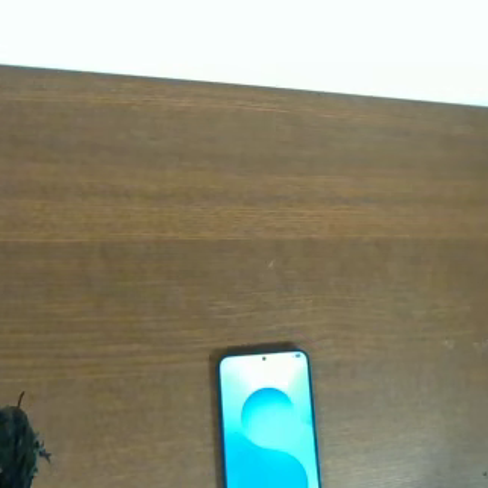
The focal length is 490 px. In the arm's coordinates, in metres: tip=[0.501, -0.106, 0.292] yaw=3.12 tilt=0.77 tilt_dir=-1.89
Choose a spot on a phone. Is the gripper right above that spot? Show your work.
Phone: at (270, 458)
Spot straight below the gripper: (167, 409)
Gap right in the picture ≈ 0.081 m
Gap up in the picture ≈ -0.036 m
Picture right, in the arm's axes = (cos(yaw), sin(yaw)) = (cos(3.12), sin(3.12)) = (-1.000, 0.022)
Picture up, in the arm's axes = (-sin(yaw), cos(yaw)) = (-0.022, -1.000)
Move = gap right × picture right + gap up × picture up = 0.081 × (-1.000, 0.022) + (-0.036) × (-0.022, -1.000) = (-0.080, 0.038) m
Target = tip + move = (0.501, -0.106) + (-0.080, 0.038) = (0.421, -0.068) m
Length of the move = √((-0.080)² + 0.038²) = 0.089 m
Lined up (within 0.02 m)? 0.089 ≥ 0.02, so no
